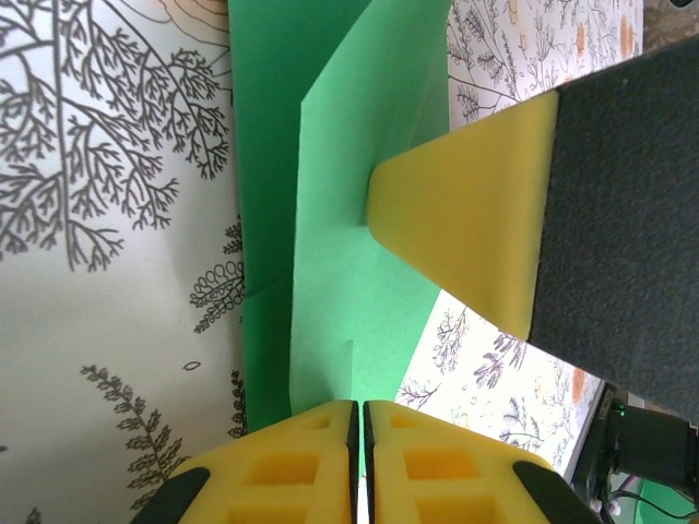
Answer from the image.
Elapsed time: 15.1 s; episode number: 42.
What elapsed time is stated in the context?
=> The stated elapsed time is 15.1 s.
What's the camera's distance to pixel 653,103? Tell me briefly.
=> 4.9 centimeters from the camera.
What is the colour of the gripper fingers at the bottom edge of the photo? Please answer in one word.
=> Yellow
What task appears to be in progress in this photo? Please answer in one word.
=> Folding
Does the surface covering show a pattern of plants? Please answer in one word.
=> Yes
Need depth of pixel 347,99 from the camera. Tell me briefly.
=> Somewhere near 8.9 centimeters.
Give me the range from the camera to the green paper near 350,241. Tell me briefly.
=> Around 10.0 centimeters.
